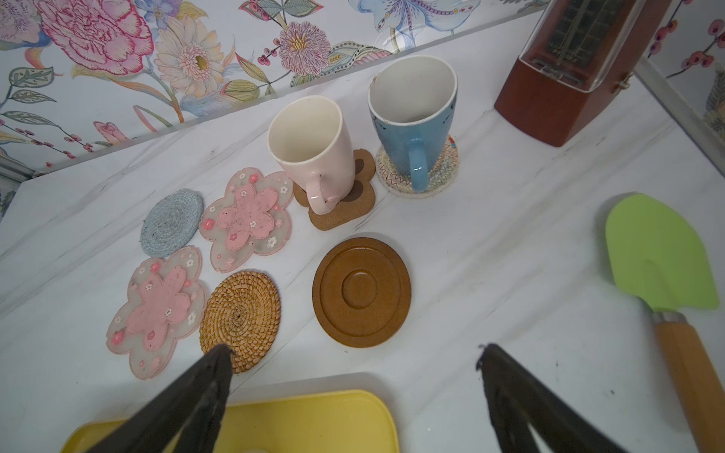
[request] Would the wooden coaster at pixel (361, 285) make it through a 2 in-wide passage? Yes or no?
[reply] no
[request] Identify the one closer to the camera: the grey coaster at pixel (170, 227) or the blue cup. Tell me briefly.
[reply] Looks like the blue cup.
